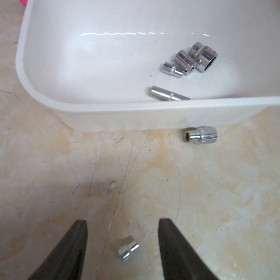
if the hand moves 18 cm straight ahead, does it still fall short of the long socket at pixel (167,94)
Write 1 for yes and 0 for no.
0
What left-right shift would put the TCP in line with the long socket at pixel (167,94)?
right by 5.5 cm
